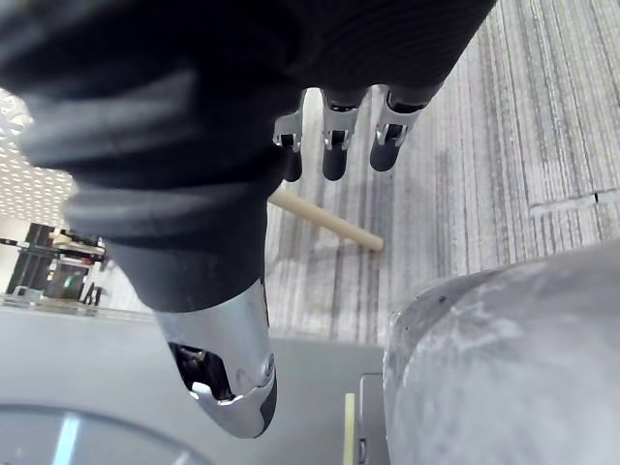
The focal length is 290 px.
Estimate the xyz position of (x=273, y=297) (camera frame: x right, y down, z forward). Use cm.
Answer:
(-7.0, 13.4, 71.2)

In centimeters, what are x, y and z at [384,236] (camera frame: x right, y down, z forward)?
(13.9, -1.1, 49.7)

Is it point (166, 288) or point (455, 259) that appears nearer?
point (166, 288)

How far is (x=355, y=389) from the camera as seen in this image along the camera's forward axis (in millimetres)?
309

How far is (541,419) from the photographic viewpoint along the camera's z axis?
0.273ft

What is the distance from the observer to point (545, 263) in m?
0.110

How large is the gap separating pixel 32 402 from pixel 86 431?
3.4cm

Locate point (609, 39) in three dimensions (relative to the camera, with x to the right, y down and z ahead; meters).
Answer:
(0.358, -0.237, 0.324)

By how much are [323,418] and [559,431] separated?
9.02 inches

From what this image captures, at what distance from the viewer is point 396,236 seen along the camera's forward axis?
18.76 inches

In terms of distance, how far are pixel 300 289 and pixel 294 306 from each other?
0.042 meters

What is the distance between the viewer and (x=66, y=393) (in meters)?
0.173

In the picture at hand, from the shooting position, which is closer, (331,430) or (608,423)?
(608,423)

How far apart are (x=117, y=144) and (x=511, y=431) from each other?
0.408ft

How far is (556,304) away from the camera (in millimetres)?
72

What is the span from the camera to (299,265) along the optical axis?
0.670 meters

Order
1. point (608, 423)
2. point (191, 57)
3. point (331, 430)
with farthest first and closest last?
point (331, 430) → point (608, 423) → point (191, 57)

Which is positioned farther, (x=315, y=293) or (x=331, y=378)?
(x=315, y=293)

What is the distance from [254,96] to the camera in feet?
0.163

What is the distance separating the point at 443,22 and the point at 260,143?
51mm

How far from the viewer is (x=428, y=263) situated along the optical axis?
42.1 centimetres

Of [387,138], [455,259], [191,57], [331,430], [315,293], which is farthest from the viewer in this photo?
[315,293]
